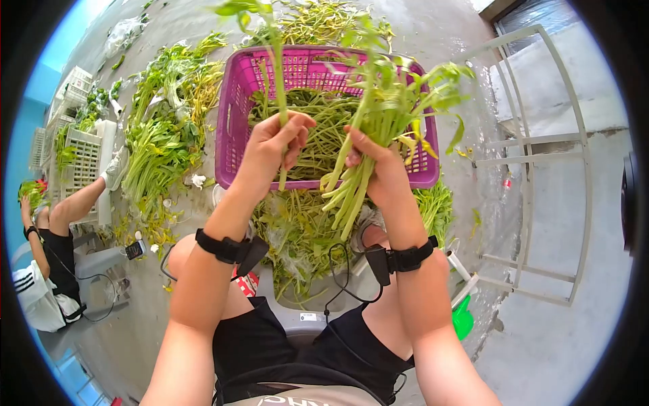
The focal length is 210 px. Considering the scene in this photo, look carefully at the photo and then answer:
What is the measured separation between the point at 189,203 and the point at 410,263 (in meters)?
0.934

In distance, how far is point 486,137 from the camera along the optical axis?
3.210 feet

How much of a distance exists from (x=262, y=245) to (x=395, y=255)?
0.694 ft

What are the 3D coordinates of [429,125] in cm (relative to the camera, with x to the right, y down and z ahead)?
(32.5, -23.7, 53.5)

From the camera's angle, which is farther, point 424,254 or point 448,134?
point 448,134

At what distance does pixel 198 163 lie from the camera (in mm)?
822

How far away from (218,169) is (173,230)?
0.632 m

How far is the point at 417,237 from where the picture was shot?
29.4 centimetres

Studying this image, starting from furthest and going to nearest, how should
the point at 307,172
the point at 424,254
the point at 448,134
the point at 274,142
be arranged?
the point at 448,134, the point at 307,172, the point at 424,254, the point at 274,142

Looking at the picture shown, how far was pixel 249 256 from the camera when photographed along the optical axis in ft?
0.997

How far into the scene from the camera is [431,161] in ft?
1.825

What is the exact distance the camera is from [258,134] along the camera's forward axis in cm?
26.1

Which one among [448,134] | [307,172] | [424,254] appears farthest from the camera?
[448,134]

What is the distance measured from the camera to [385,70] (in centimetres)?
27.3

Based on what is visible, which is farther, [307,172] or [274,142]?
[307,172]

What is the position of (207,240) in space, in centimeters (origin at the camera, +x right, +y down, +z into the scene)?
(-15.8, 5.1, 25.4)

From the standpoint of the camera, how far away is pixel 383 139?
0.292 metres

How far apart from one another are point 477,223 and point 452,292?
44.0 cm

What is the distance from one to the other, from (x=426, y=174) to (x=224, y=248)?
576 mm

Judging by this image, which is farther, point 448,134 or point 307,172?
point 448,134

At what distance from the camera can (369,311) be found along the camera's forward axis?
0.384 meters

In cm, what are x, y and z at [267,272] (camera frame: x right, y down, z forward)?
(-21.8, 27.4, 78.1)

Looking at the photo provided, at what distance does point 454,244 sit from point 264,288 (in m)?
0.983
